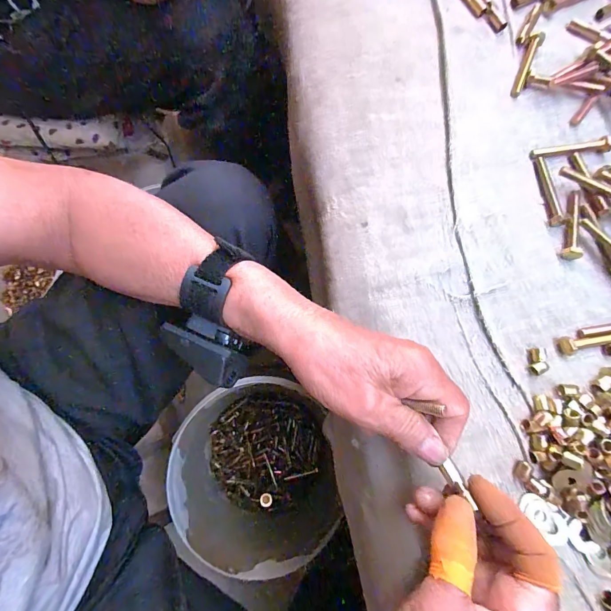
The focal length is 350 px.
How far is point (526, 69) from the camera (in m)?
0.329
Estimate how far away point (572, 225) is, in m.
0.290
